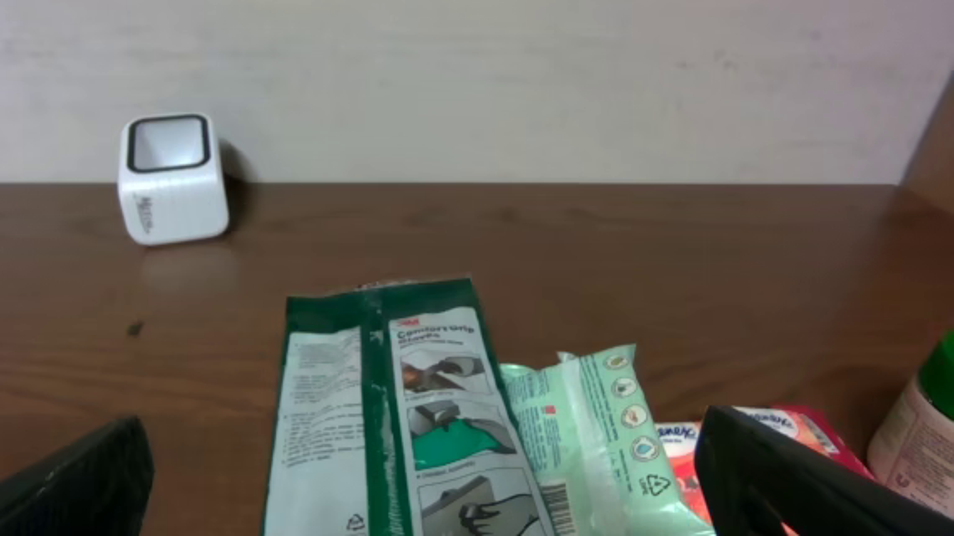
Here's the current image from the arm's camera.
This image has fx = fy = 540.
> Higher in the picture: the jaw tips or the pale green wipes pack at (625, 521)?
The jaw tips are higher in the picture.
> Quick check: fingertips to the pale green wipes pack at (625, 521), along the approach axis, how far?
The pale green wipes pack at (625, 521) is 89 mm ahead.
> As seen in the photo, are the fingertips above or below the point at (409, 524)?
In the photo, the fingertips are above the point at (409, 524).
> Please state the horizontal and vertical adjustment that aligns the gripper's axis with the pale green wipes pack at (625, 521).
I'd say 88 mm to the right and 121 mm down.
